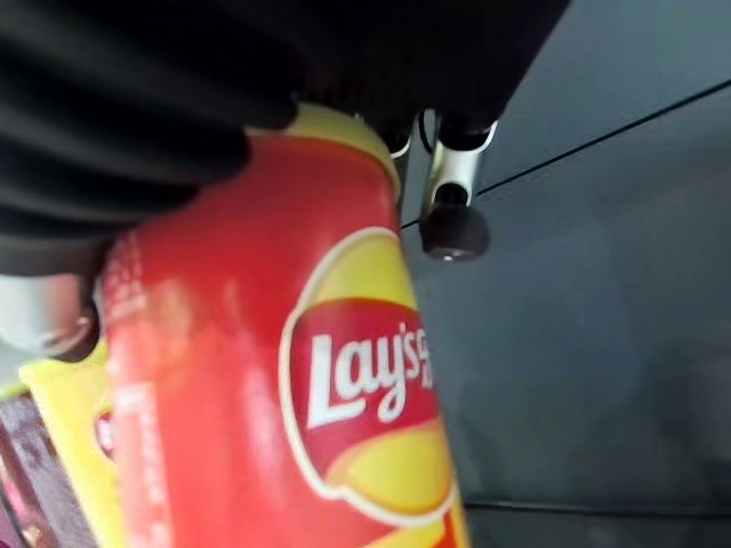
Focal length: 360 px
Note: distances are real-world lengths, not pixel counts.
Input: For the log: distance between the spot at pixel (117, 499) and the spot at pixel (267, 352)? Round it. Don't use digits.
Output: Six inches
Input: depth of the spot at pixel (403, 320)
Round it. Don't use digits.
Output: Three inches
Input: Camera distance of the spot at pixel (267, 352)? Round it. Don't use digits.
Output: Two inches
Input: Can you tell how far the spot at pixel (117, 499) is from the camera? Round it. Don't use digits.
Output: Six inches
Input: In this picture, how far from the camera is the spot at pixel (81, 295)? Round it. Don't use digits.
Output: Three inches
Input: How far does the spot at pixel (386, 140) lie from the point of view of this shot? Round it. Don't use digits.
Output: Four inches
